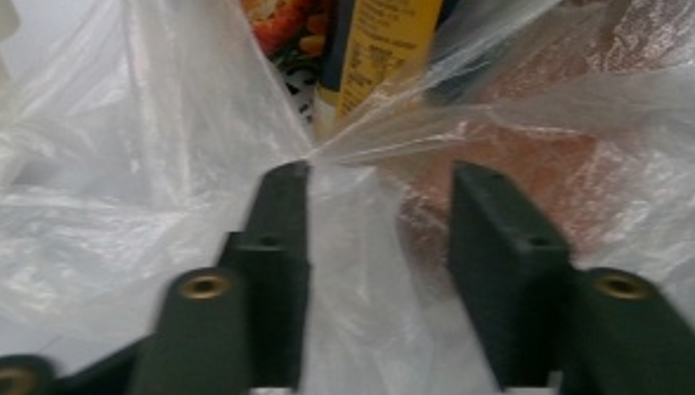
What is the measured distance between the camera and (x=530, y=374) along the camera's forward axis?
0.267ft

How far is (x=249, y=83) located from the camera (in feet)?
0.584

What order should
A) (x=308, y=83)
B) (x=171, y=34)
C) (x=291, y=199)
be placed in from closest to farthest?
(x=291, y=199)
(x=171, y=34)
(x=308, y=83)

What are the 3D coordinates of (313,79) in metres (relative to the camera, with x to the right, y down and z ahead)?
(-0.014, -0.046, 0.198)

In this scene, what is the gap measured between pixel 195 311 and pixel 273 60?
0.464 feet

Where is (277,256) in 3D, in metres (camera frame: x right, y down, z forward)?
(-0.010, 0.009, 0.076)

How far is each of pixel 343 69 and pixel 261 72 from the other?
0.099 feet

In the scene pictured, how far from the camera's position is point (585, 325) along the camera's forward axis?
0.067 m

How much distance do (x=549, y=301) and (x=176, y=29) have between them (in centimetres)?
15.5

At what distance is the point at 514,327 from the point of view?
0.079 meters

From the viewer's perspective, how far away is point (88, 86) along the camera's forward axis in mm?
208

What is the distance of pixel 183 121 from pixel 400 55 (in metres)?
0.080

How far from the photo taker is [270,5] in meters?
0.181

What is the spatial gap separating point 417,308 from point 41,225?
129 millimetres

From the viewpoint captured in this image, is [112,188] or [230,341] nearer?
[230,341]

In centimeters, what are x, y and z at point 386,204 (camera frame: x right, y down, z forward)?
(1.3, 0.2, 17.2)

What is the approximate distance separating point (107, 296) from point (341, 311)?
2.95 inches

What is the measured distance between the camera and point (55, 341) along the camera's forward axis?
0.497 ft

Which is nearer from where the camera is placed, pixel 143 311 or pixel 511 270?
pixel 511 270

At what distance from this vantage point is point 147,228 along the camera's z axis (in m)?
0.172

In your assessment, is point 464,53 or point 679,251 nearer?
point 464,53

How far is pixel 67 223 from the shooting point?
0.172 m

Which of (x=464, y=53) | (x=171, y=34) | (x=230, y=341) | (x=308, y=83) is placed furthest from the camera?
(x=308, y=83)
